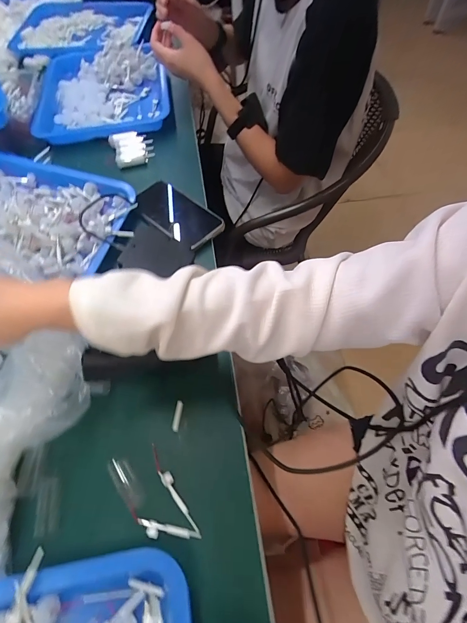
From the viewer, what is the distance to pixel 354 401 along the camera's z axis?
948mm

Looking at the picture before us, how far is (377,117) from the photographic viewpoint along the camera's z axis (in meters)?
0.72

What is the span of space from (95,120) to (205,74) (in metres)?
0.23

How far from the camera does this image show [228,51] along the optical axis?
79.9 cm

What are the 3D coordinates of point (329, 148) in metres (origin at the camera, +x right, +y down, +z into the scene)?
(0.238, -0.404, 0.782)

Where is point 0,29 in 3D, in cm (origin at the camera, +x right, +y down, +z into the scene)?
(-59.1, -71.5, 80.2)

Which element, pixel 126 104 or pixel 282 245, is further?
pixel 282 245

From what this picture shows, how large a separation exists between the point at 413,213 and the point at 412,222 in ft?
0.15

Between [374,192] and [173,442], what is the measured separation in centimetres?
160.8

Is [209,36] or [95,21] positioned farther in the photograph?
[95,21]

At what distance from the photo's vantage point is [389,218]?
165.8 cm

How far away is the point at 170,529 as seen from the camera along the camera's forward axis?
300mm

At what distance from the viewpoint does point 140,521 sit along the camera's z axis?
30.3 centimetres

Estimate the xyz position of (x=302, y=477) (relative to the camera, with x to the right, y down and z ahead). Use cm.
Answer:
(10.7, 25.6, 49.0)

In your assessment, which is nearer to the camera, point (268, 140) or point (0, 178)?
point (0, 178)

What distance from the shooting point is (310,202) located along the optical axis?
64.6 centimetres

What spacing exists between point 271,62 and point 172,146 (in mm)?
297

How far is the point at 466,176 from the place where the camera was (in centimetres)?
167.6

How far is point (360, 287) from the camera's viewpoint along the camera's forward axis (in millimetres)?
235

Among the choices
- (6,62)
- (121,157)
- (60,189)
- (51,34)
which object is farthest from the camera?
(51,34)

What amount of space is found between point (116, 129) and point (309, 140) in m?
0.42

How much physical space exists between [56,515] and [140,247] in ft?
0.96

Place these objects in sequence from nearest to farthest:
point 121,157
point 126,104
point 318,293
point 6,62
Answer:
1. point 318,293
2. point 121,157
3. point 126,104
4. point 6,62
